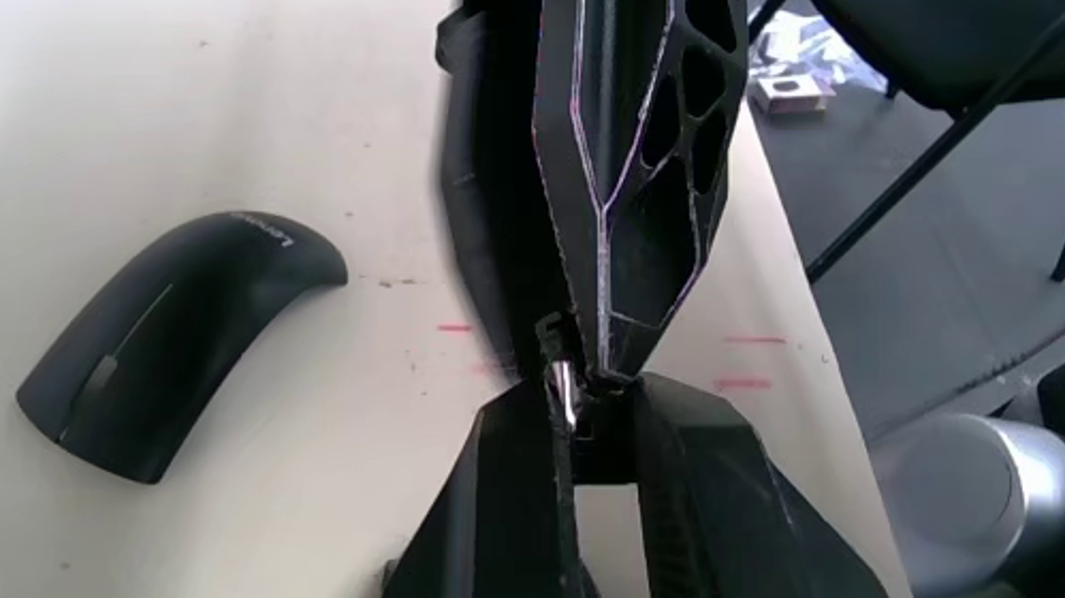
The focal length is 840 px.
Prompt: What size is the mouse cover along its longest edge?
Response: 9.9 cm

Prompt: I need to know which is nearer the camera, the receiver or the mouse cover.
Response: The receiver

